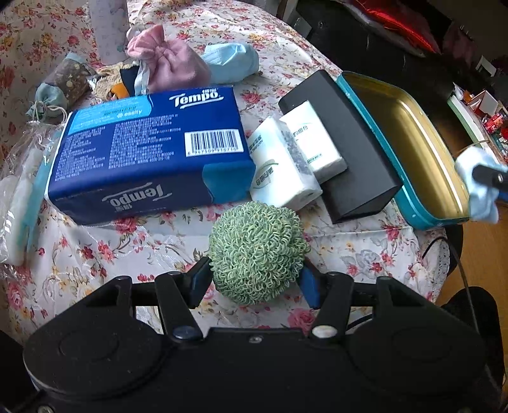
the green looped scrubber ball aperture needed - 52 mm
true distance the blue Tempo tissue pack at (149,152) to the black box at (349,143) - 167 mm
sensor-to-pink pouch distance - 174 mm
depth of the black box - 199 mm
